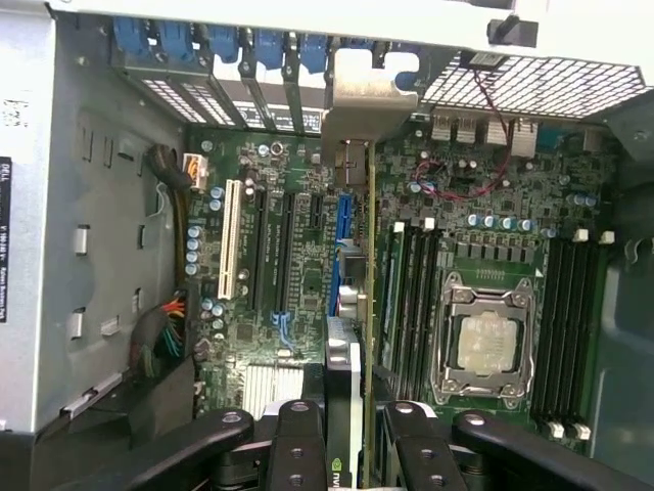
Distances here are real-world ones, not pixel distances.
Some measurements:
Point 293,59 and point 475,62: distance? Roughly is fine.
Approx. 0.08 metres
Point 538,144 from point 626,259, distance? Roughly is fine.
Approx. 0.11 metres
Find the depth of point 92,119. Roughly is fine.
Approx. 0.18 metres
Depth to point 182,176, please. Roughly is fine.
Approx. 0.25 metres
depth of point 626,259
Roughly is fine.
Approx. 0.29 metres
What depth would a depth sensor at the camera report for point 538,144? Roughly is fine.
Approx. 0.30 metres
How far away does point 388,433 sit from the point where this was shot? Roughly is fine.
Approx. 0.10 metres
